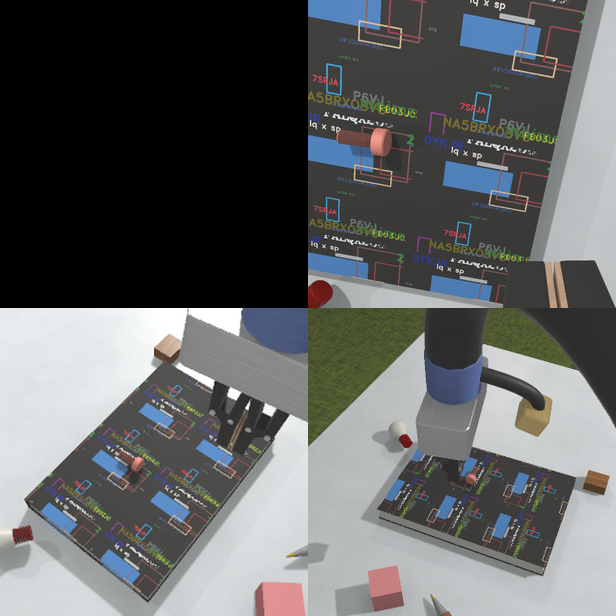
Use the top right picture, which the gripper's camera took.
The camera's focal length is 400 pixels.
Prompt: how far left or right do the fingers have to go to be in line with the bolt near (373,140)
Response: Left 0.085 meters

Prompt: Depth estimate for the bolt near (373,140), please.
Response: 0.215 meters

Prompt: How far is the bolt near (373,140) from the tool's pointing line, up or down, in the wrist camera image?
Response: Up 0.005 meters

